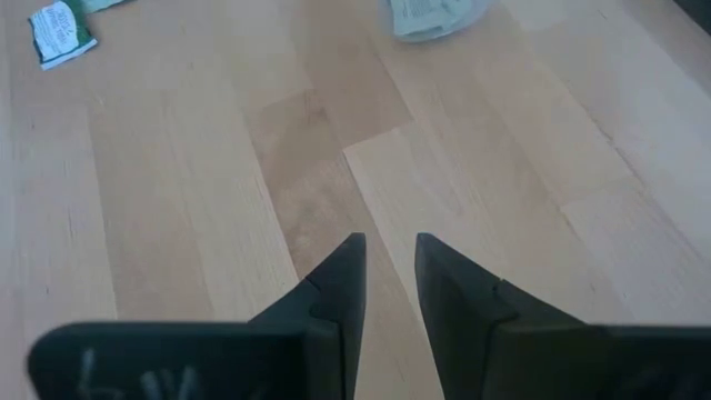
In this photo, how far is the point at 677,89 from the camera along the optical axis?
210 mm

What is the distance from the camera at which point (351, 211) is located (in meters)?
0.19

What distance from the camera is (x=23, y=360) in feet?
0.57

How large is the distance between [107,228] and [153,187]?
3.3 centimetres

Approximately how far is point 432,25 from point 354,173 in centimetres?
11.3

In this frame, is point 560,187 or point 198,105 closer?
point 560,187

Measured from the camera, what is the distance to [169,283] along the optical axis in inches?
7.29

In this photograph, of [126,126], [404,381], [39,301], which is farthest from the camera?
[126,126]

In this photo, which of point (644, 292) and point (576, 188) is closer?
point (644, 292)

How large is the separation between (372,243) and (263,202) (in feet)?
0.21

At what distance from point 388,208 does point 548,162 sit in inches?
3.64

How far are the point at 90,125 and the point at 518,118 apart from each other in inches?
10.31

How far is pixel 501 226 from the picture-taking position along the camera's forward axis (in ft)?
0.61

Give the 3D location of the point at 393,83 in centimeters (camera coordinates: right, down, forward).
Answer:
(2.4, -7.2, 22.3)

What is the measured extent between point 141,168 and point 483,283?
209 millimetres

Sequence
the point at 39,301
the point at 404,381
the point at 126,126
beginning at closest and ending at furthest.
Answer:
the point at 404,381
the point at 39,301
the point at 126,126

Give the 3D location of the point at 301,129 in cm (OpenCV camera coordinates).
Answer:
(-3.2, -4.2, 21.5)

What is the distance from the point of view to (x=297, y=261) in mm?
186

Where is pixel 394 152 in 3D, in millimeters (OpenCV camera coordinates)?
(23, -27, 206)

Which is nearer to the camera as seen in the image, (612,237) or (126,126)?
(612,237)

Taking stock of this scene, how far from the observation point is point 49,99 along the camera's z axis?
9.19 inches

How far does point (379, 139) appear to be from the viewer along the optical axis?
209 mm

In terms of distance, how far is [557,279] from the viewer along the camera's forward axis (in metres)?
0.18
